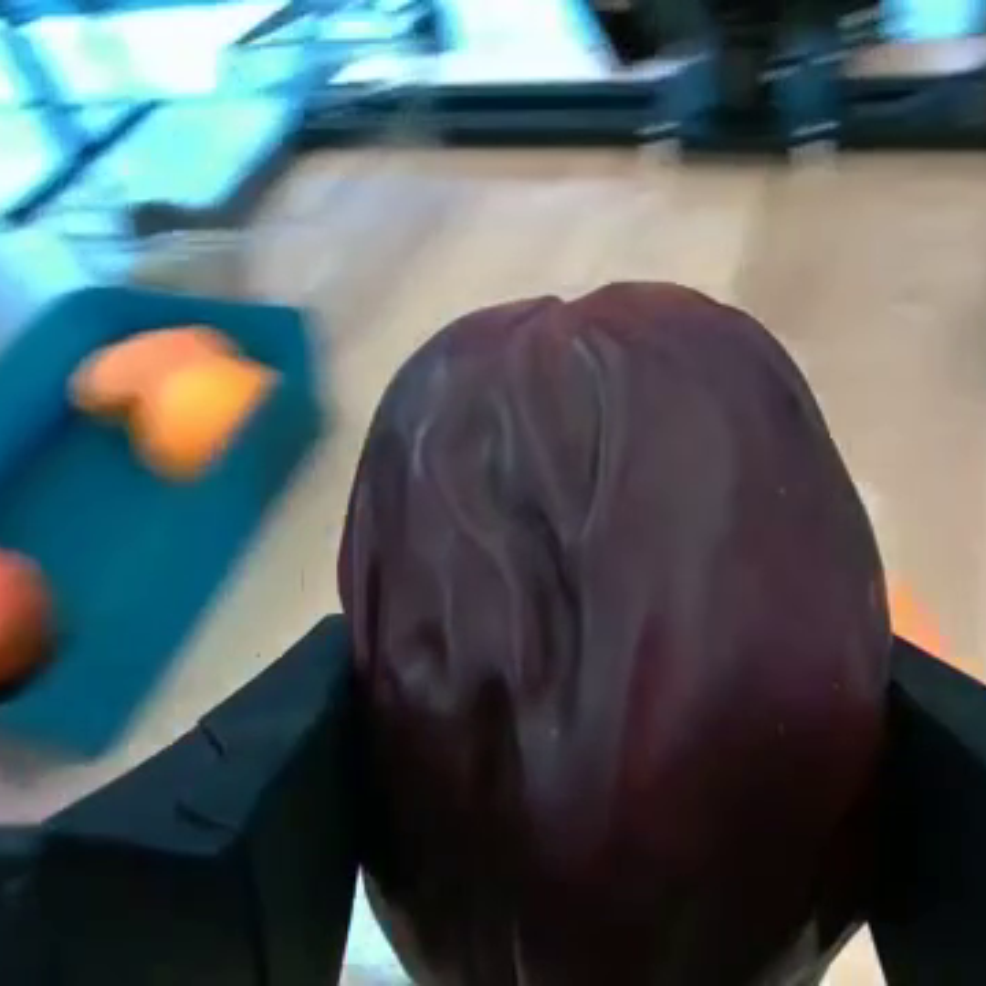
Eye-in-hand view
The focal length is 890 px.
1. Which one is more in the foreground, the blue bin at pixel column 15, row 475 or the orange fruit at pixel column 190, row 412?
The orange fruit sits closer.
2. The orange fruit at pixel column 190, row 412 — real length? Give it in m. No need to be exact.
I make the orange fruit at pixel column 190, row 412 about 0.07 meters.
